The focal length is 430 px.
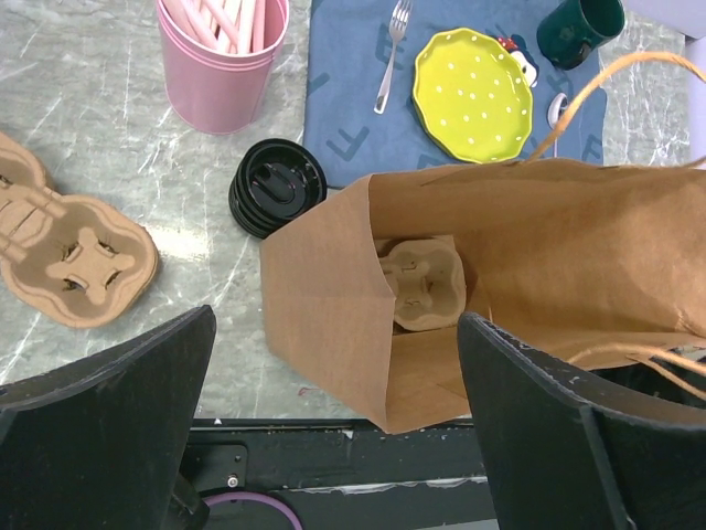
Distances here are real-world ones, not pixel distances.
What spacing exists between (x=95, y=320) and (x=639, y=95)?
891 millimetres

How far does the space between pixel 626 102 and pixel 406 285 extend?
1.828 ft

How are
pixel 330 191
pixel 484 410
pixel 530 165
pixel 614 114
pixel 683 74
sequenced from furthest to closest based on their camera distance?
pixel 683 74 > pixel 614 114 > pixel 330 191 > pixel 530 165 > pixel 484 410

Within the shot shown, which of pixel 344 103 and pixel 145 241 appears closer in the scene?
pixel 145 241

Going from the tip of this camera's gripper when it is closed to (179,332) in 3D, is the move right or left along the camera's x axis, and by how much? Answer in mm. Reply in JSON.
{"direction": "left", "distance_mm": 42}

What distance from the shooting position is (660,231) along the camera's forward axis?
32.7 centimetres

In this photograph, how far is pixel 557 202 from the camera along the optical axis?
1.183 ft

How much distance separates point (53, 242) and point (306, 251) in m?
0.25

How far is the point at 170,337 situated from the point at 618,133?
0.82 m

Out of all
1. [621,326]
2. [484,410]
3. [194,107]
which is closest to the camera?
[484,410]

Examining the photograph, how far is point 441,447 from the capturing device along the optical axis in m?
0.54

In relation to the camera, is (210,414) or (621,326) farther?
(210,414)

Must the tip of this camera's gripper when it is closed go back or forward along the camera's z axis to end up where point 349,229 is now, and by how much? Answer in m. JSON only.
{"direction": "forward", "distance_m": 0.076}

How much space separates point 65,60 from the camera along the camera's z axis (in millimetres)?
439

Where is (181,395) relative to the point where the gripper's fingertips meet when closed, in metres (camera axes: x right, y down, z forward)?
(-0.042, 0.018, -0.028)

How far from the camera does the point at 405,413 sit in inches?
8.24

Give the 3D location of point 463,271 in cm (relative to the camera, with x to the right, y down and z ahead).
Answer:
(14.0, 0.4, 54.0)

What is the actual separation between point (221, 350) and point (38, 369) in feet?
0.55

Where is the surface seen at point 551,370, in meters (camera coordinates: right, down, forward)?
(0.043, 0.022, 0.092)

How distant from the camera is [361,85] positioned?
1.796 feet

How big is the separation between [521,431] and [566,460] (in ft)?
0.06

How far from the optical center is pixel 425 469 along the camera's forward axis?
20.72 inches

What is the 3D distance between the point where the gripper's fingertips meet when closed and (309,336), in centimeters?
16.3

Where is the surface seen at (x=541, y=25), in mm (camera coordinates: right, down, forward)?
(296, -378, 668)

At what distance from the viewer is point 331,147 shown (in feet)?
1.72

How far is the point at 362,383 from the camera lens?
0.22 meters
